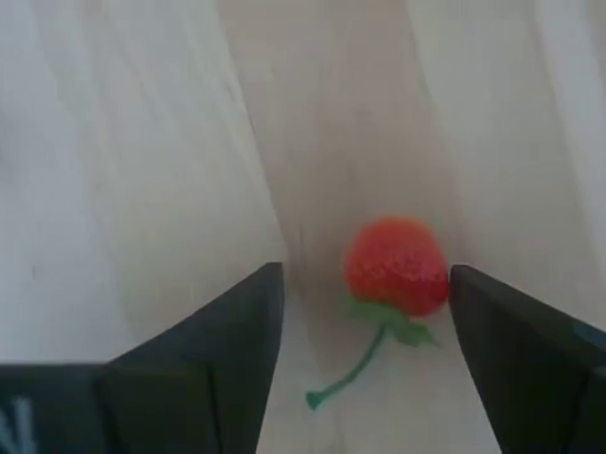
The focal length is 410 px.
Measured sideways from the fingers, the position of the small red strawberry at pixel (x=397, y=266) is 0.8 cm right.
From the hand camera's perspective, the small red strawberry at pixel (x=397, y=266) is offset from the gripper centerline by 1.0 cm up.
